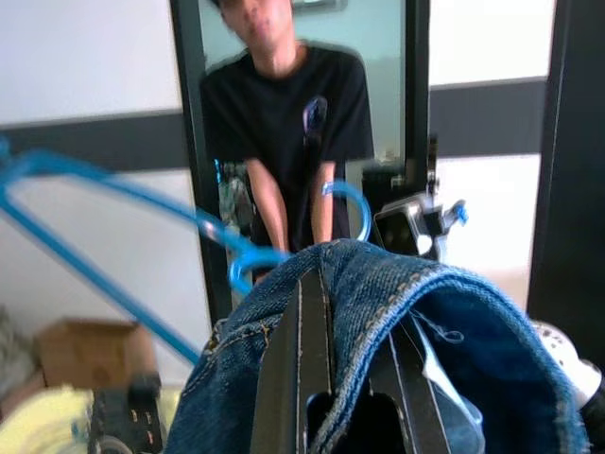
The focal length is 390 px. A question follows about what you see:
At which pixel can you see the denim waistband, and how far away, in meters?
(379,283), 0.076 meters

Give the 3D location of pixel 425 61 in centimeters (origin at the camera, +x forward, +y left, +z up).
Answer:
(117.8, -36.7, 50.4)

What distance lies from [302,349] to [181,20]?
1.338 metres

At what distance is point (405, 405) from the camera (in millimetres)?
62

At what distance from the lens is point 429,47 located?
117.1 cm

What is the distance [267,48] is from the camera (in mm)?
940

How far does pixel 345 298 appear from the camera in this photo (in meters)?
0.081

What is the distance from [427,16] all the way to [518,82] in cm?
34.5

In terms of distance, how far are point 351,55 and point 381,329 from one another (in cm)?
104.6

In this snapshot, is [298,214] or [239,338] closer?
[239,338]

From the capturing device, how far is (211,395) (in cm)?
11.2

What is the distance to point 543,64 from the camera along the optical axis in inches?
45.23

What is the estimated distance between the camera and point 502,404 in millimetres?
88

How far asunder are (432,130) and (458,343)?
125.1 cm

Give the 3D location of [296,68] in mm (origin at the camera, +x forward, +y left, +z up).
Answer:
(994, 25, 405)

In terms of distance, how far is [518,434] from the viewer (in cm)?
8.7

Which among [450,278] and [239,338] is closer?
[450,278]

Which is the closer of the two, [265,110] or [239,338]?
[239,338]
